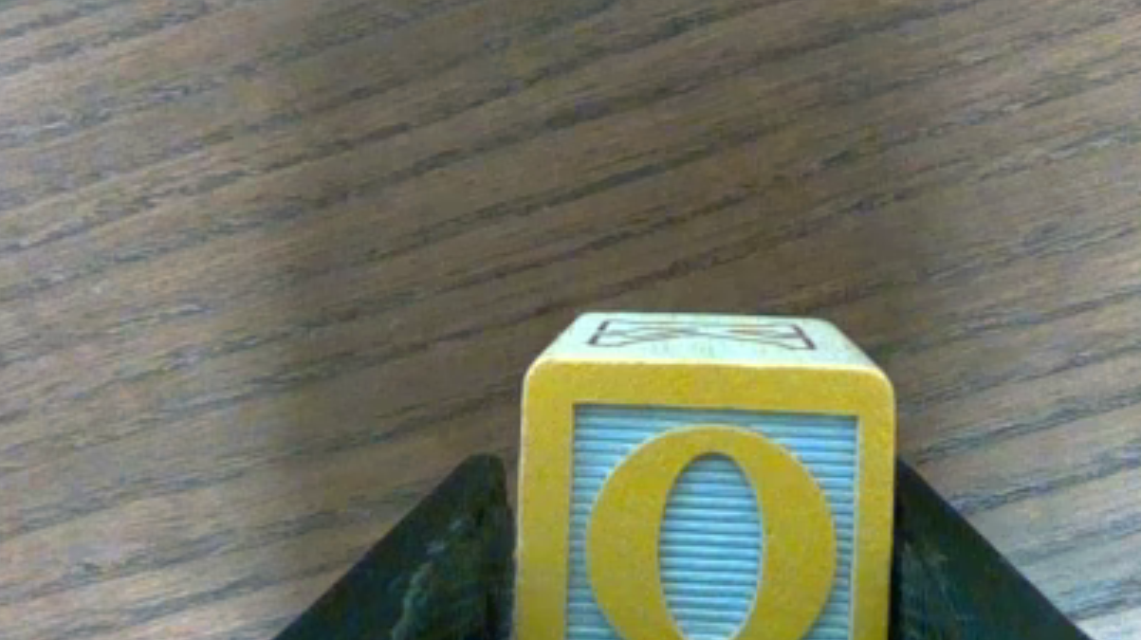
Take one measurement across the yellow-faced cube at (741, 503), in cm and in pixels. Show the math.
Physical size: about 2.9 cm
Edges: (519, 503), (892, 503)
Size in the image = 892 - 519 = 373 px
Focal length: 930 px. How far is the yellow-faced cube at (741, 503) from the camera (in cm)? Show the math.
Depth = focal length * physical size / size in the image = 930 * 2.9 / 373 = 7.2 cm
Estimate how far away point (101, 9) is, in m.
0.106
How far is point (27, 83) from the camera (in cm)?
10.6
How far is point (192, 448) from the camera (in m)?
0.104
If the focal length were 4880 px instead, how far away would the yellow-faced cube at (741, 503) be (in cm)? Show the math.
Depth = focal length * physical size / size in the image = 4880 * 2.9 / 373 = 37.9 cm
